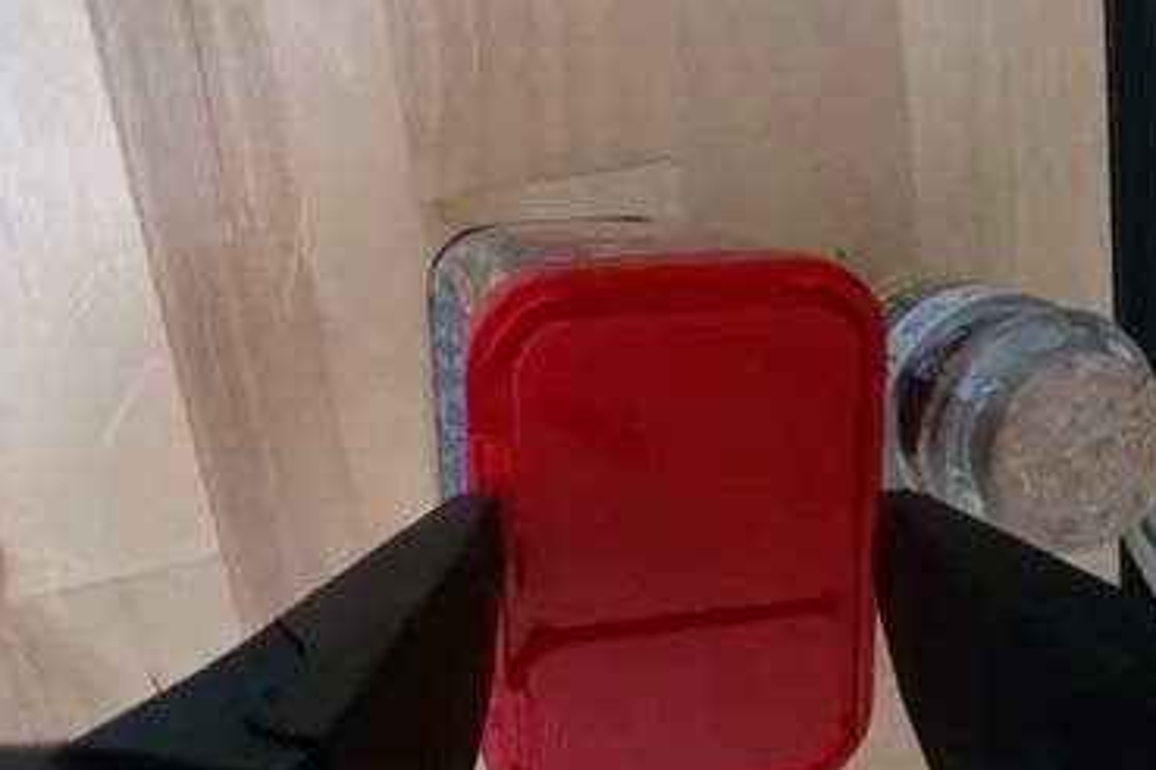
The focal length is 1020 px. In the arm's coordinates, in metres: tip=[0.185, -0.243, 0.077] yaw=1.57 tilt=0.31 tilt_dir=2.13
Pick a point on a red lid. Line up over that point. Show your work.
Red lid: at (671, 374)
Going straight down, the gripper lands at: (672, 546)
Error right in the image ≈ 0.000 m
Error up in the image ≈ 0.019 m
Image right, in the arm's axes = (cos(yaw), sin(yaw)) = (cos(1.57), sin(1.57)) = (0.001, 1.000)
Image up, in the arm's axes = (-sin(yaw), cos(yaw)) = (-1.000, 0.001)
Move = error right × image right + error up × image up = 0.000 × (0.001, 1.000) + 0.019 × (-1.000, 0.001) = (-0.019, 0.000) m
Target = tip + move = (0.185, -0.243) + (-0.019, 0.000) = (0.166, -0.243) m
Length of the move = √((-0.019)² + 0.000²) = 0.019 m
Already lined up (within 0.02 m)? 0.019 < 0.02, so yes
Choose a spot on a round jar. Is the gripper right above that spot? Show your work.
Round jar: at (1025, 411)
Going straight down, the gripper lands at: (672, 546)
Error right in the image ≈ 0.061 m
Error up in the image ≈ 0.006 m
Image right, in the arm's axes = (cos(yaw), sin(yaw)) = (cos(1.57), sin(1.57)) = (0.001, 1.000)
Image up, in the arm's axes = (-sin(yaw), cos(yaw)) = (-1.000, 0.001)
Move = error right × image right + error up × image up = 0.061 × (0.001, 1.000) + 0.006 × (-1.000, 0.001) = (-0.006, 0.061) m
Target = tip + move = (0.185, -0.243) + (-0.006, 0.061) = (0.179, -0.182) m
Length of the move = √((-0.006)² + 0.061²) = 0.061 m
Lined up (within 0.02 m)? 0.061 ≥ 0.02, so no
